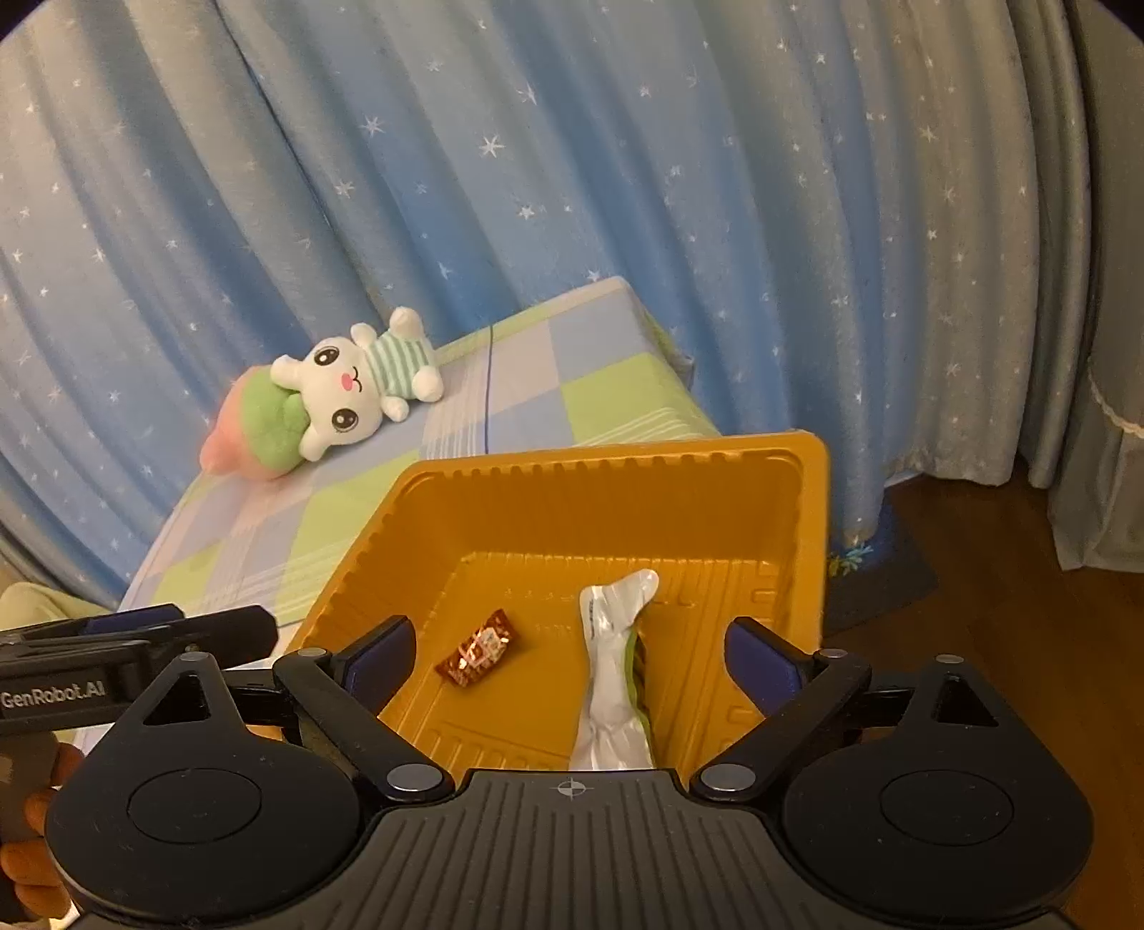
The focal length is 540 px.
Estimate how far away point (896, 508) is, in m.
1.079
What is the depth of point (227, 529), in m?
0.587
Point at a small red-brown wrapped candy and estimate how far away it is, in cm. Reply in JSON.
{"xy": [477, 649], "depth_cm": 29.2}
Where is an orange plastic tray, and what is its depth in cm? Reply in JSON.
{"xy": [813, 502], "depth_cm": 21.1}
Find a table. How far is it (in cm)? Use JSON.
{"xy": [609, 388], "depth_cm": 45.5}
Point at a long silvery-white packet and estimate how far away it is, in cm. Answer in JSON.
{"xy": [613, 674], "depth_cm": 24.5}
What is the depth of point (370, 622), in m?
0.316
